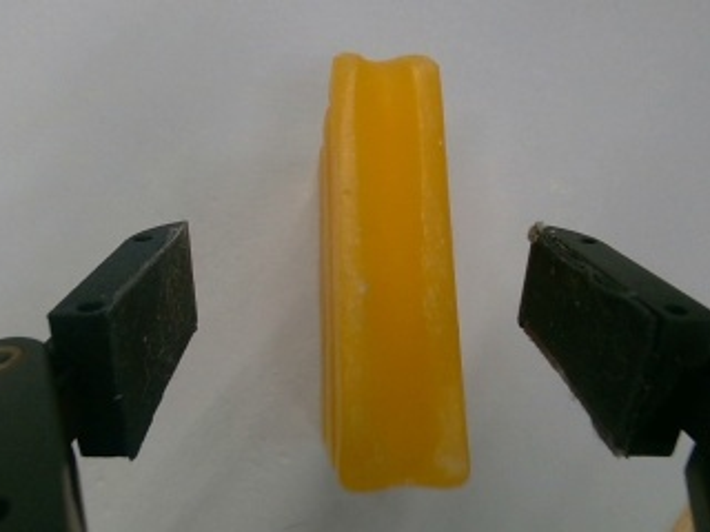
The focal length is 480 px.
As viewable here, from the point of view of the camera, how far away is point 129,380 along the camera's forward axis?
0.245 feet

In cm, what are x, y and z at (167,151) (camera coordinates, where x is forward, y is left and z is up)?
(18.5, 7.4, 4.5)

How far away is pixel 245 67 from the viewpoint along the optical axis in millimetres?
195

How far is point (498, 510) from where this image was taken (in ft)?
0.57

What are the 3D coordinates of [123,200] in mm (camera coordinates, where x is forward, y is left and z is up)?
(179, 89, 25)

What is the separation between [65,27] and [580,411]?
0.26m

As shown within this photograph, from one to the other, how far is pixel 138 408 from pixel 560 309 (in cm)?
7.9

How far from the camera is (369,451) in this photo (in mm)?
106

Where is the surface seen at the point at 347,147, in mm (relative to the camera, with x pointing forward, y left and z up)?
(122, 2, 30)

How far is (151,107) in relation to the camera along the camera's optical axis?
18.7 centimetres

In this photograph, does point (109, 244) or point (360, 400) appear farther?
point (109, 244)

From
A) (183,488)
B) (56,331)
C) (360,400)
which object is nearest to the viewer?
(56,331)

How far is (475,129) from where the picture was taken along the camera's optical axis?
0.20 m

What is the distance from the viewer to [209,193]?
18.3cm

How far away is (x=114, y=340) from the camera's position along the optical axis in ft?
0.23

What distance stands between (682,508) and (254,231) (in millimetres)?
188

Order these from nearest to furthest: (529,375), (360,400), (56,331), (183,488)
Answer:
(56,331), (360,400), (183,488), (529,375)

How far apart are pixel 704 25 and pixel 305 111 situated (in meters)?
0.19

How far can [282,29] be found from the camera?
0.657 feet

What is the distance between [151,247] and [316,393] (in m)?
0.10

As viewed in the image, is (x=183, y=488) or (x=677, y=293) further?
(x=183, y=488)

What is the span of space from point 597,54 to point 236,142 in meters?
0.16

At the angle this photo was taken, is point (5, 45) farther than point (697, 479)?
Yes
